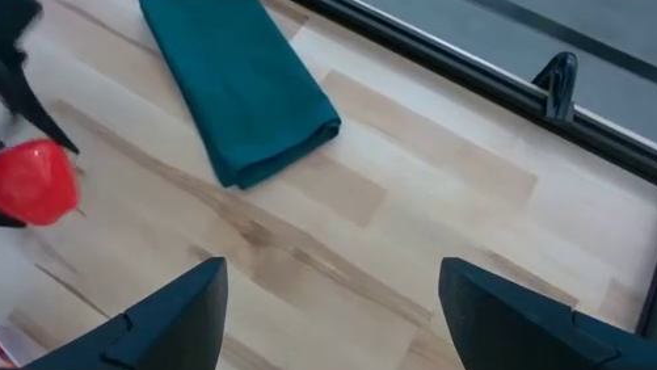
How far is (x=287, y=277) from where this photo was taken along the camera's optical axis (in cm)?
34.9

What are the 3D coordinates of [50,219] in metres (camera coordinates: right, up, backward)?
(-0.187, -0.023, -0.275)

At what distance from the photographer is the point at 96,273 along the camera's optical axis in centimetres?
33.8

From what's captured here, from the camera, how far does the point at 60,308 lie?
325 mm

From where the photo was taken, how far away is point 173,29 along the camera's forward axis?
1.404 ft

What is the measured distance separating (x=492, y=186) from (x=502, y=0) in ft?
5.012

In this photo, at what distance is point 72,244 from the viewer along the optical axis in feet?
1.136

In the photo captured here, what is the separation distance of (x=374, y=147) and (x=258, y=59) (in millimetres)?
144

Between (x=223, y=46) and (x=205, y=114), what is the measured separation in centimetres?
8.3

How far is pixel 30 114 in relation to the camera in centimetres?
26.2

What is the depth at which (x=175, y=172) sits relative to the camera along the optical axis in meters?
0.380

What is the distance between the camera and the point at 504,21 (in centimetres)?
162.0

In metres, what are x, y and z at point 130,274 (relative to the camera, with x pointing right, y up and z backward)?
(-0.163, -0.074, -0.340)

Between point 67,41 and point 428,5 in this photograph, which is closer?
point 67,41

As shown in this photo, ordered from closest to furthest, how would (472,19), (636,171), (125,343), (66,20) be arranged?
1. (125,343)
2. (636,171)
3. (66,20)
4. (472,19)

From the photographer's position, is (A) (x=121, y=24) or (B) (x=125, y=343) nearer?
(B) (x=125, y=343)

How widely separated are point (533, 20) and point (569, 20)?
13.7 centimetres

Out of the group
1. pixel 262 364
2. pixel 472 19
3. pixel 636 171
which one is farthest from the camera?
pixel 472 19

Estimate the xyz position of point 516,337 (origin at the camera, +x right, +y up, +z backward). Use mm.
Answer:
(34, -28, -77)

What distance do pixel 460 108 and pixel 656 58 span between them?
1.589 meters

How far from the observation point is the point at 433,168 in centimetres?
39.9

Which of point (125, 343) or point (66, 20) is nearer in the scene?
point (125, 343)

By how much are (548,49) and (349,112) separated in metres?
1.445
